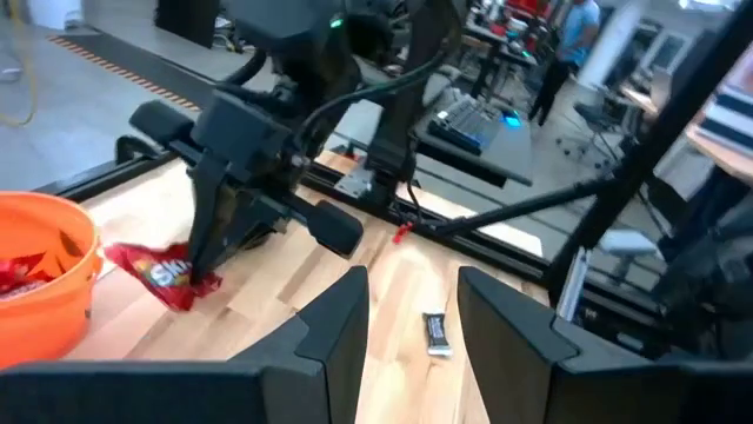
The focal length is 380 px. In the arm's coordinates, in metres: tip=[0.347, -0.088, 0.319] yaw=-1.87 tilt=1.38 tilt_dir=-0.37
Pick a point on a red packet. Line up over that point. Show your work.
Red packet: at (160, 269)
Spot straight below the gripper: below the image
Error right in the image ≈ -0.121 m
Error up in the image ≈ 0.122 m
Image right, in the arm's axes = (cos(yaw), sin(yaw)) = (cos(-1.87), sin(-1.87)) = (-0.295, -0.956)
Image up, in the arm's axes = (-sin(yaw), cos(yaw)) = (0.956, -0.295)
Move = error right * image right + error up * image up = -0.121 * (-0.295, -0.956) + 0.122 * (0.956, -0.295) = (0.152, 0.080) m
Target = tip + move = (0.347, -0.088) + (0.152, 0.080) = (0.499, -0.008) m
Distance to move = sqrt(0.152^2 + 0.080^2) = 0.172 m
Lined up before the move (within 0.02 m)? 0.172 >= 0.02, so no
